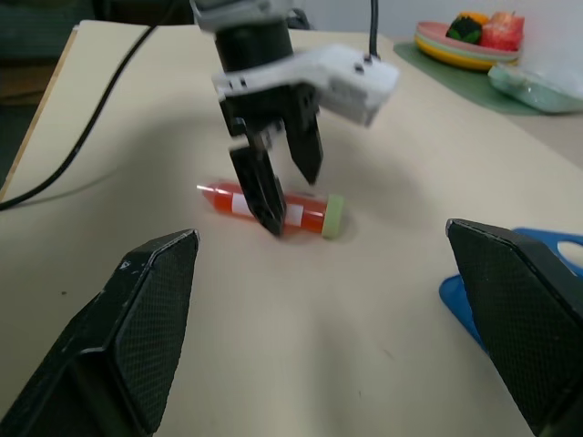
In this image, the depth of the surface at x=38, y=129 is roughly 35.5 centimetres.
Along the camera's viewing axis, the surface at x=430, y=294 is 25.4 centimetres out.
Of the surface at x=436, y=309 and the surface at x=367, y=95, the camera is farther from the surface at x=436, y=309.
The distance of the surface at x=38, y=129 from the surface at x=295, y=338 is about 33.1 centimetres.
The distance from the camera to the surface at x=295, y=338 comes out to 21.6 centimetres.
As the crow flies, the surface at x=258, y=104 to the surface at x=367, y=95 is 6.7 centimetres.
